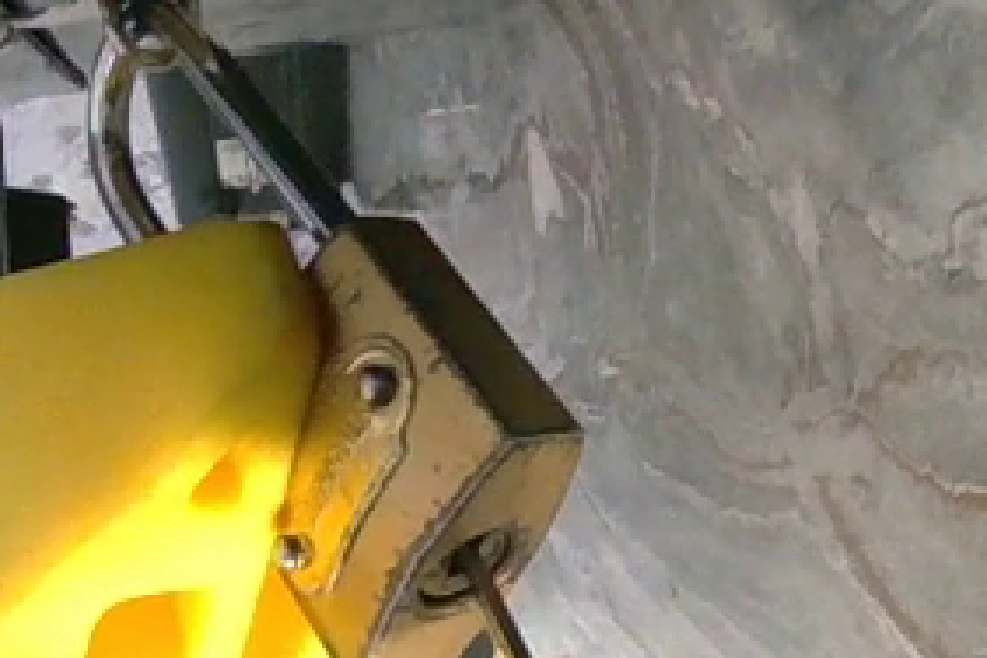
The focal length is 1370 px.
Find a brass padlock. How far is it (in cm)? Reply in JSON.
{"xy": [439, 449], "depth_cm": 9.8}
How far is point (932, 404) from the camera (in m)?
0.11
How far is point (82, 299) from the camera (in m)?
0.11
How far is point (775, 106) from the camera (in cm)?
13.4
